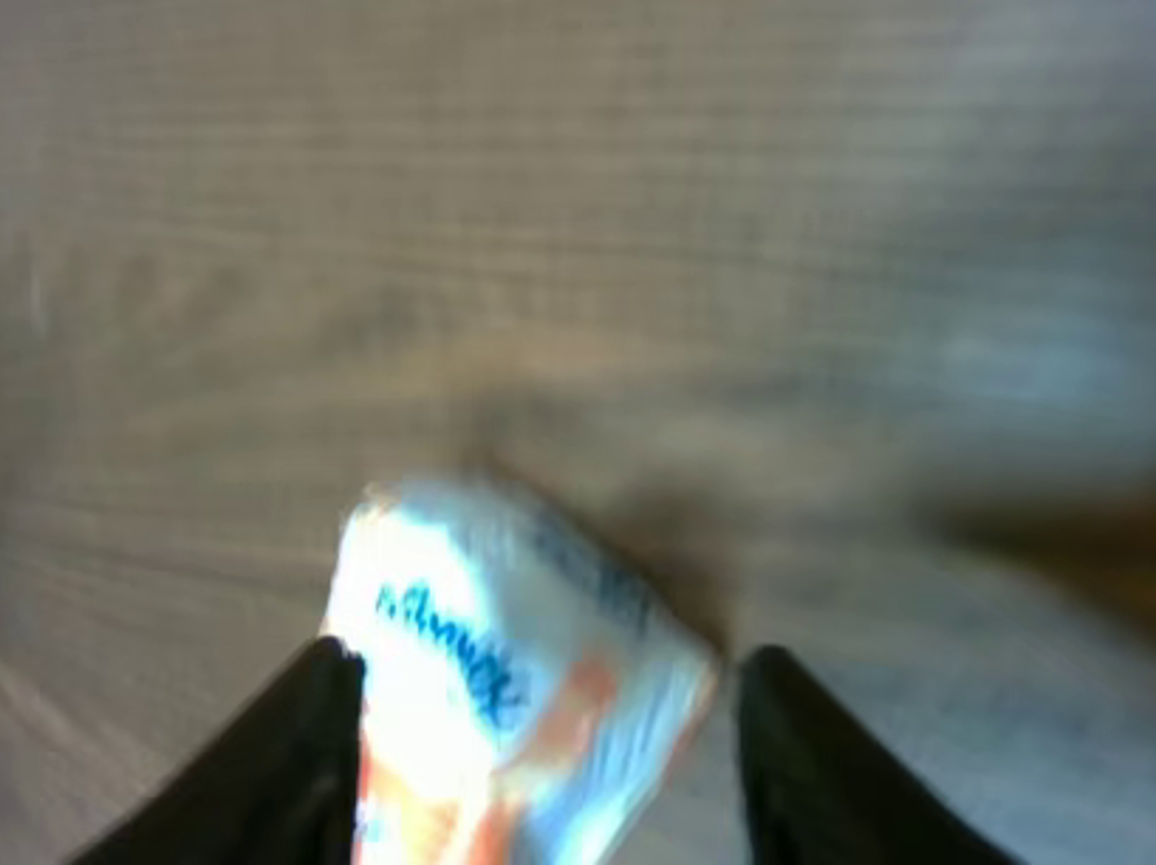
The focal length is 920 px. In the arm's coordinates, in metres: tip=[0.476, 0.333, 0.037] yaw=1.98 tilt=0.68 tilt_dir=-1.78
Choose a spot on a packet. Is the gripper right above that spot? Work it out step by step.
Packet: pixel (541, 679)
Where the gripper would land: (737, 587)
Error right in the image ≈ -0.016 m
Error up in the image ≈ -0.009 m
Image right, in the arm's axes = (cos(yaw), sin(yaw)) = (cos(1.98), sin(1.98)) = (-0.398, 0.917)
Image up, in the arm's axes = (-sin(yaw), cos(yaw)) = (-0.917, -0.398)
Move = error right × image right + error up × image up = -0.016 × (-0.398, 0.917) + (-0.009) × (-0.917, -0.398) = (0.015, -0.011) m
Target = tip + move = (0.476, 0.333) + (0.015, -0.011) = (0.491, 0.322) m
Length of the move = √(0.015² + (-0.011)²) = 0.019 m
Lined up (within 0.02 m)? 0.019 < 0.02, so yes
